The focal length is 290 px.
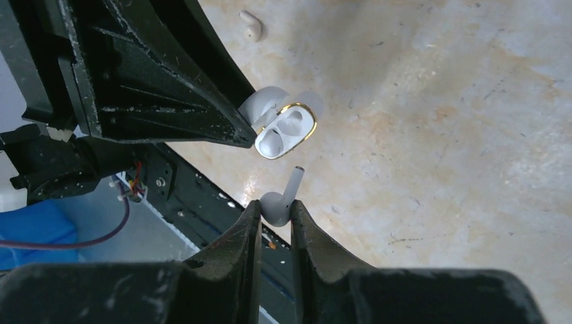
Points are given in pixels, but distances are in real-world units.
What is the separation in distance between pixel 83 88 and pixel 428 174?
236 millimetres

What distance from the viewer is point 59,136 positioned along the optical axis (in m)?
0.13

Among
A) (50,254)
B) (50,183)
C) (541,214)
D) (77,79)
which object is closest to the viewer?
(77,79)

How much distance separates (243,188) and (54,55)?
0.837 ft

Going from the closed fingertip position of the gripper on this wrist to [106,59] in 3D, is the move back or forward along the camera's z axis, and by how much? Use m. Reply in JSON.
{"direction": "back", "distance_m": 0.029}

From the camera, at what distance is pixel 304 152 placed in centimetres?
29.3

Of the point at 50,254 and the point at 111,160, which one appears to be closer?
the point at 111,160

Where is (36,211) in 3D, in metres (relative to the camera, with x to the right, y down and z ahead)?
(-0.556, 0.106, 0.641)

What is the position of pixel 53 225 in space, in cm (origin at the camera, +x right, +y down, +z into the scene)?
(-51.4, 13.6, 63.7)

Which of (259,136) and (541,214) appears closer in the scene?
(259,136)

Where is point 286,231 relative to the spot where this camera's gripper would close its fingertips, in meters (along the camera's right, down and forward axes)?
(0.004, 0.057, 0.191)

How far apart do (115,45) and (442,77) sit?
0.676 feet

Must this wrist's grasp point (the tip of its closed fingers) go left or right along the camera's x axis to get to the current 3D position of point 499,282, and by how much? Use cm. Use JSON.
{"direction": "right", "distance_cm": 2.8}

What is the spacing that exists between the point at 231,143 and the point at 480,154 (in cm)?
18.1

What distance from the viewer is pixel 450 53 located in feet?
0.67

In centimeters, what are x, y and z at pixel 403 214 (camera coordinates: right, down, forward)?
(10.5, 4.5, 25.9)

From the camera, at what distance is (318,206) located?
1.000ft

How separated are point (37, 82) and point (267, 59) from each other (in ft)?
0.65

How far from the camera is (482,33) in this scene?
19.1cm

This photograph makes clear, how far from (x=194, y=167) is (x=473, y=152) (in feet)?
1.04

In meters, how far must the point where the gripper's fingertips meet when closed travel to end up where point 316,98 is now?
0.07

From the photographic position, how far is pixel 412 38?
0.698 feet

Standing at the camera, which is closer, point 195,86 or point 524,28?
point 195,86

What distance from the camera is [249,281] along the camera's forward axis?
2.76 inches

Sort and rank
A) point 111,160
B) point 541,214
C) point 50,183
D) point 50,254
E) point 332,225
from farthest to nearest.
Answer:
point 50,254 → point 111,160 → point 50,183 → point 332,225 → point 541,214

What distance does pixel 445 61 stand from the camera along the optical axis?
0.679ft

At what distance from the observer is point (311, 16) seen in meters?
0.24
